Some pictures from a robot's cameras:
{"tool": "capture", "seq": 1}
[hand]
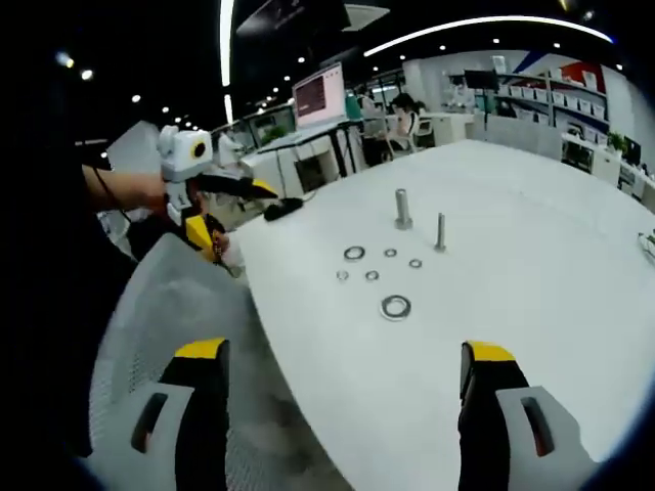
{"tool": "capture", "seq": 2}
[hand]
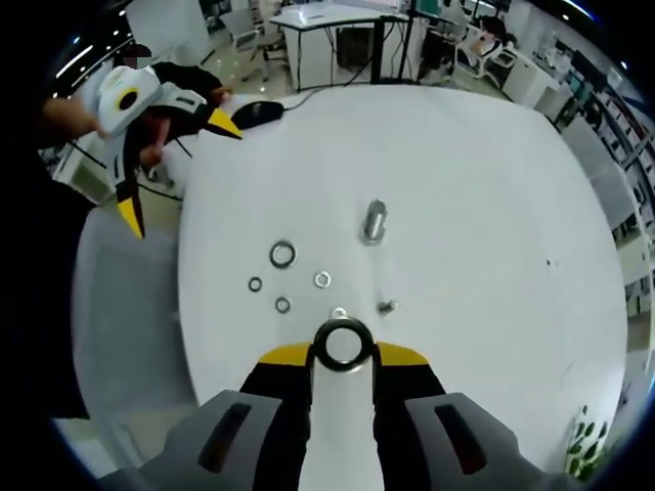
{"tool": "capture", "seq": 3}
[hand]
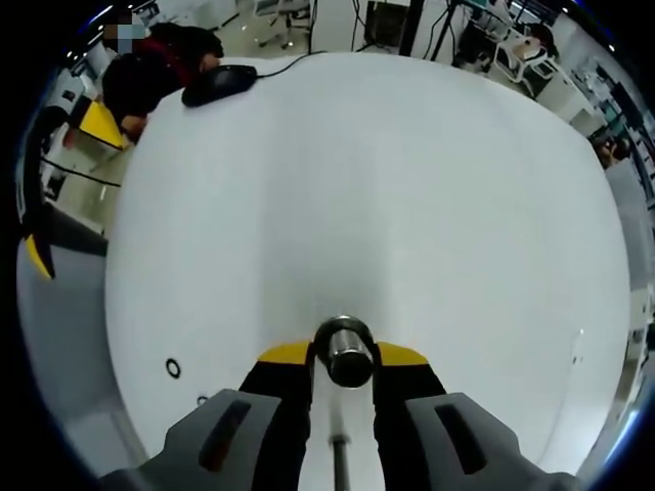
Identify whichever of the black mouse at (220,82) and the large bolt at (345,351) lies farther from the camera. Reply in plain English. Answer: The farther one is the black mouse.
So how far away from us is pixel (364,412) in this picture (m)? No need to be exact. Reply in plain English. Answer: Approximately 0.13 m.
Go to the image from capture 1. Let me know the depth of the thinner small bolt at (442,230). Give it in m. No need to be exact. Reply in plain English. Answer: About 0.27 m.
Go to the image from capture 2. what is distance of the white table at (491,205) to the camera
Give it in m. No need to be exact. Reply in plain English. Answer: Estimated at 0.28 m.
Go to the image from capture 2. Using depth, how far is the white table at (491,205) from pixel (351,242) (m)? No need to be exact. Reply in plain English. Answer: I get 0.24 m.
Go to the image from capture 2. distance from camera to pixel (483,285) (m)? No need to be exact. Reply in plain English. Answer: 0.24 m from the camera.
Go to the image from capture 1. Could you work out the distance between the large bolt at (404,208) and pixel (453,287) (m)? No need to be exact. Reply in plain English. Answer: About 0.16 m apart.
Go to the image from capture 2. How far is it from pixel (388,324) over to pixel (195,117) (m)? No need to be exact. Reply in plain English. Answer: Somewhere around 0.31 m.
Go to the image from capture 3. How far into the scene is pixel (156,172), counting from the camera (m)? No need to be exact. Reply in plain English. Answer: It's roughly 0.17 m from the lens.
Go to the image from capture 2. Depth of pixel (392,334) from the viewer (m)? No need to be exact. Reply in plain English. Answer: About 0.22 m.
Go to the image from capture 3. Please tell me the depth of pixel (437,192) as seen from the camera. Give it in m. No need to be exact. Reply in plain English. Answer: The camera is 0.16 m from pixel (437,192).
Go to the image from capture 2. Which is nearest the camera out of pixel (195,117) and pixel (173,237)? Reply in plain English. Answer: Should be pixel (195,117).
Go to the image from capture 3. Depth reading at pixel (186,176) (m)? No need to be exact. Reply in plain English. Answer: The camera is 0.17 m from pixel (186,176).
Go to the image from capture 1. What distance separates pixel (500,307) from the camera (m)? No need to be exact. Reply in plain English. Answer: It's roughly 0.19 m from the lens.
